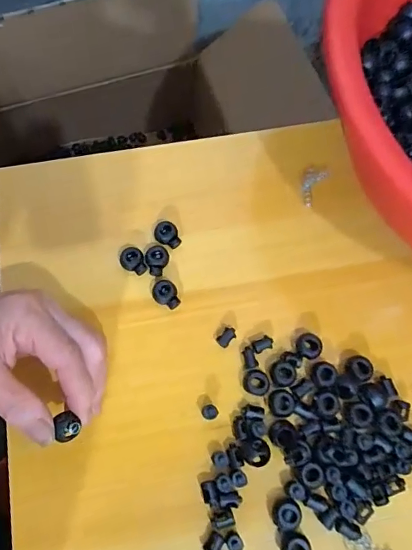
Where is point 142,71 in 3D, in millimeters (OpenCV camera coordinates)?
(-112, -357, 763)

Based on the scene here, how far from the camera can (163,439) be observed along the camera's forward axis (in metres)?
0.303

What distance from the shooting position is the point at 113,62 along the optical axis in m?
0.734

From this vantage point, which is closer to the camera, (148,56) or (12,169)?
(12,169)

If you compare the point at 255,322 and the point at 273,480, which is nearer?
the point at 273,480

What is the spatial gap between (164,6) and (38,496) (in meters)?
0.678

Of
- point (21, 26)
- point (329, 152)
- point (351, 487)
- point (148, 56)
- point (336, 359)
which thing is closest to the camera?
point (351, 487)

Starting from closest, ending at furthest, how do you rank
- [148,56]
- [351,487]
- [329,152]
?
[351,487] → [329,152] → [148,56]

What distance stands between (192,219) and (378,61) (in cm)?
18.8

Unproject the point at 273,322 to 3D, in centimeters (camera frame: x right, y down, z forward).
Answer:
(4.8, 3.4, 33.6)

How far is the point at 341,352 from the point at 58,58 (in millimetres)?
643

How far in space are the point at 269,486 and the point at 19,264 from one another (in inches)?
9.22

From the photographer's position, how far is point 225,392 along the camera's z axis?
315 millimetres

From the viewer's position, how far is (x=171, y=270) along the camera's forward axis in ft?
1.118

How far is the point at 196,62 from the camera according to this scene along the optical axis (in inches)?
30.45

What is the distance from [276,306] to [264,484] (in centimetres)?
12.0

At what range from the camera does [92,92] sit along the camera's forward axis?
0.766m

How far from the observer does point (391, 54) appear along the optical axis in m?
0.359

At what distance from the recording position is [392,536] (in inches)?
11.81

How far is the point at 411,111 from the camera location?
35.7 cm

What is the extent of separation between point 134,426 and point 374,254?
218mm

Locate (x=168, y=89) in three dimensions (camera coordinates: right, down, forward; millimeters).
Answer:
(-69, -336, 794)

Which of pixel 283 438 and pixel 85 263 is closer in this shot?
pixel 283 438
